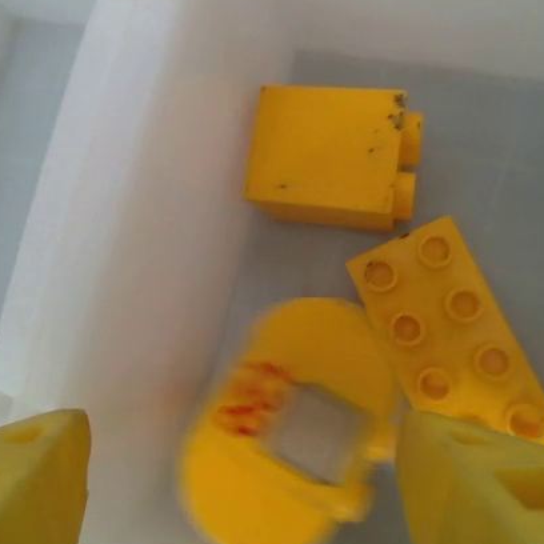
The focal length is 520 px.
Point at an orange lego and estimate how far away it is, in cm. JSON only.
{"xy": [332, 150], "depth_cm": 13.4}
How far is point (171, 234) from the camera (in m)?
0.12
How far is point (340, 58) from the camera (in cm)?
16.7
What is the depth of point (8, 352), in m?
0.10
